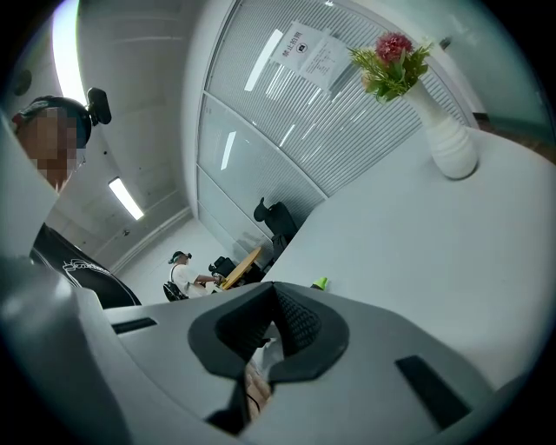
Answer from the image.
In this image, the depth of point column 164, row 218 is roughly 11 feet.
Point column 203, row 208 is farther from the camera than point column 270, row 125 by 6 feet.
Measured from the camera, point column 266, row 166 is 4 feet away.
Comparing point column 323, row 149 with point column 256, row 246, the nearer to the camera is point column 323, row 149.
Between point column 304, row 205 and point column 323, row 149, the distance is 2 feet.
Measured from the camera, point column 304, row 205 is 4 feet away.
